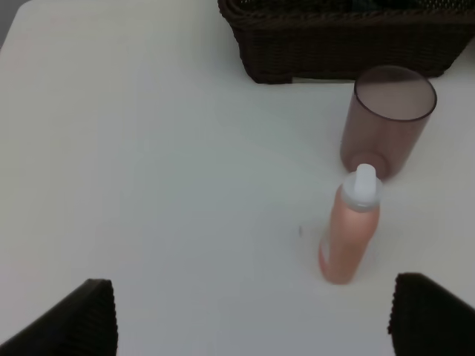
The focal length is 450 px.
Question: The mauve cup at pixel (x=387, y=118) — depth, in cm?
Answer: 37.5

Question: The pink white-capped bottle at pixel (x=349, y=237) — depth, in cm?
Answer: 33.4

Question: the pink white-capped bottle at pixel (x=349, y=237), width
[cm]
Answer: 3.4

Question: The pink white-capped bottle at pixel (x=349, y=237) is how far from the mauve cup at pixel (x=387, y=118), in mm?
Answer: 110

